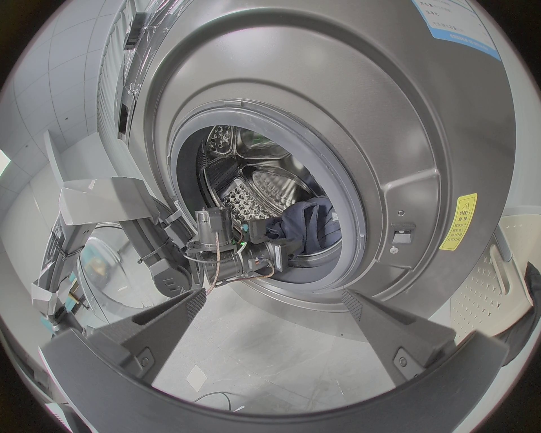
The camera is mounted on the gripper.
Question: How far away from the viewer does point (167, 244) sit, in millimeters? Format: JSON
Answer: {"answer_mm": 190}

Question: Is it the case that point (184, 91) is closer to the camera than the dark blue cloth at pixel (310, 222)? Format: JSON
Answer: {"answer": true}

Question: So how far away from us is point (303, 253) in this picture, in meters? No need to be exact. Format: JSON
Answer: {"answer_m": 0.32}

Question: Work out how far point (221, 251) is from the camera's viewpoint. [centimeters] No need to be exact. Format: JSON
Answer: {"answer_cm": 21}

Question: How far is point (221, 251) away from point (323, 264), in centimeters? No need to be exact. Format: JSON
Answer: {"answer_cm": 18}

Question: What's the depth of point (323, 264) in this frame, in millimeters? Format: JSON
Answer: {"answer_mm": 249}

